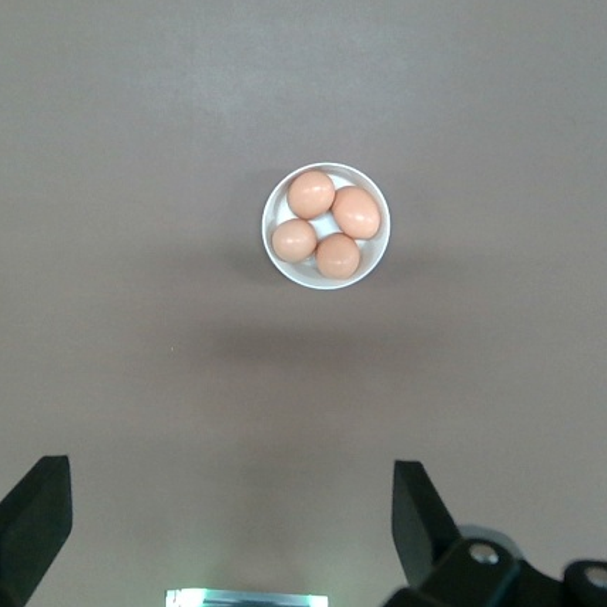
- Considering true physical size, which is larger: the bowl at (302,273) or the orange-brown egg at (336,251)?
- the bowl
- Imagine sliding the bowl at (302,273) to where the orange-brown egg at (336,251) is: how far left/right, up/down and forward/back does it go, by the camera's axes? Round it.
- right 3 centimeters, up 2 centimeters, back 2 centimeters
